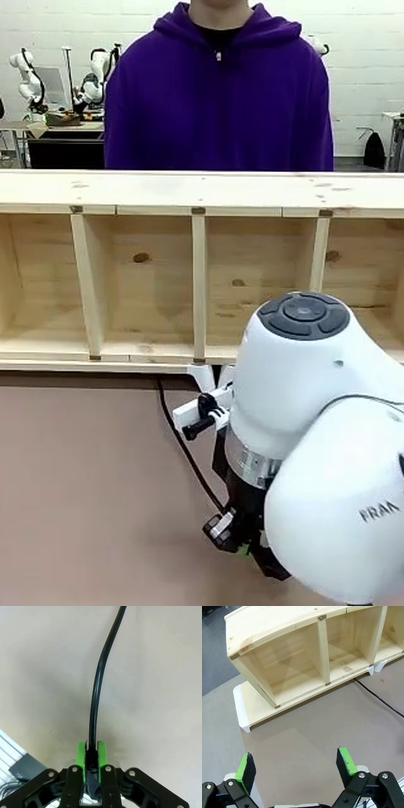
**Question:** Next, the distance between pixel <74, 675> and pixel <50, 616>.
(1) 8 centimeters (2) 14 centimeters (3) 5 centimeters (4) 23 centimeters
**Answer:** 1

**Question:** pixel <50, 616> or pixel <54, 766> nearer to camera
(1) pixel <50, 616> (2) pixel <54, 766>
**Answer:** 1

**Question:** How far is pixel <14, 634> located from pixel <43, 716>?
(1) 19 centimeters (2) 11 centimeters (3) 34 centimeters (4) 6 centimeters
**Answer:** 2

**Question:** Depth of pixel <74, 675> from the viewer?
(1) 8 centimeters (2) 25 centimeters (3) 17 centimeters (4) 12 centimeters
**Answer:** 3

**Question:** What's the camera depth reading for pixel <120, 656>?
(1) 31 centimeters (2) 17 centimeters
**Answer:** 2

